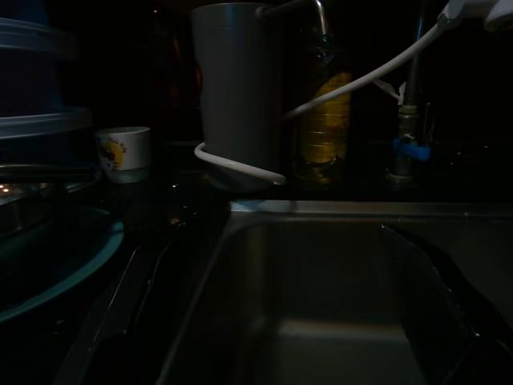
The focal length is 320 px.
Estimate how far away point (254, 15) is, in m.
0.38
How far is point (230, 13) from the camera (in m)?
0.38
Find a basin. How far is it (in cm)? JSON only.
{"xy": [292, 308], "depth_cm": 47.0}
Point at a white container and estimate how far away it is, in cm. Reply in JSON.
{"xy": [123, 146], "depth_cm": 48.8}
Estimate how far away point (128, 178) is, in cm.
50.5
